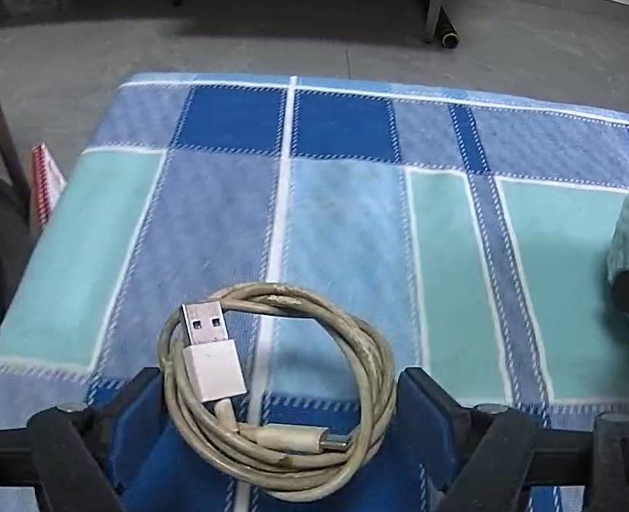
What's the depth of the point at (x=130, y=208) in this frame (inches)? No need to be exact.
10 inches
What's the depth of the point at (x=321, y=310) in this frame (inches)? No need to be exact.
7 inches
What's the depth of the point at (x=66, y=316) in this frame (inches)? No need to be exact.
9 inches
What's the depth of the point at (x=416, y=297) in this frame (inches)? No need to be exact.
9 inches
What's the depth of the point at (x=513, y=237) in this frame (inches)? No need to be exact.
11 inches
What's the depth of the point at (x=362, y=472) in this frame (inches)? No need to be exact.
7 inches
